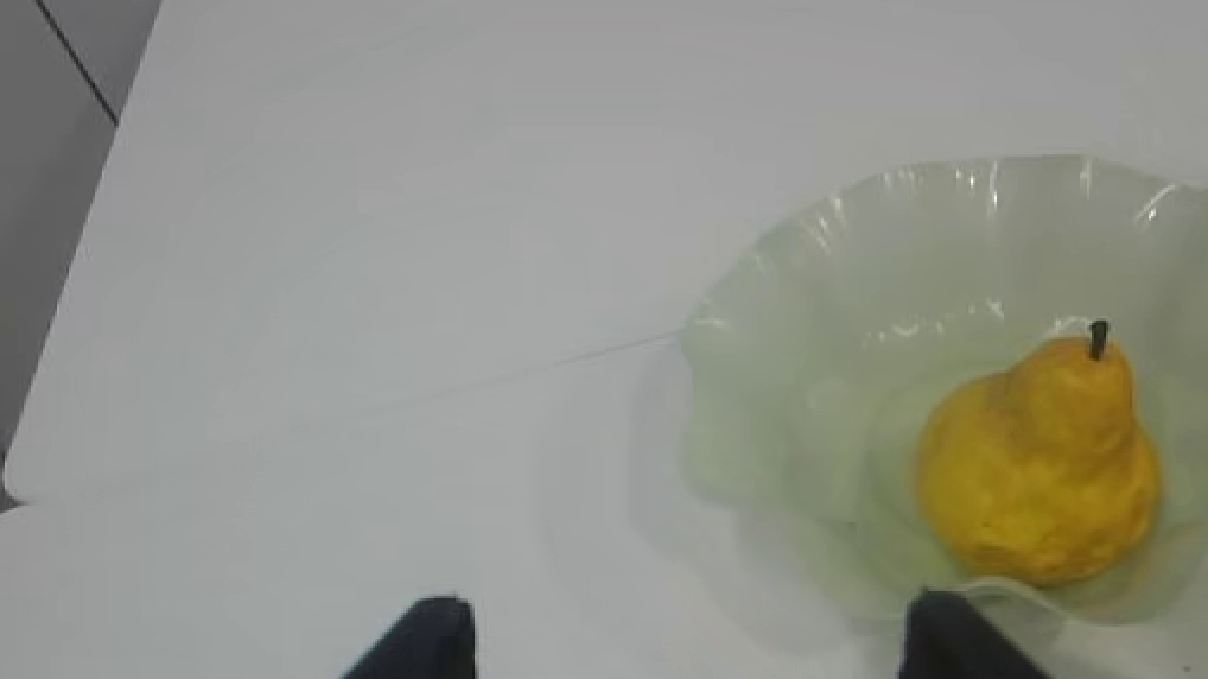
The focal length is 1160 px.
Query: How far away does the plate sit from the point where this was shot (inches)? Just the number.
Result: 17.9
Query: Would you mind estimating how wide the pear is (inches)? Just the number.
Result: 2.8
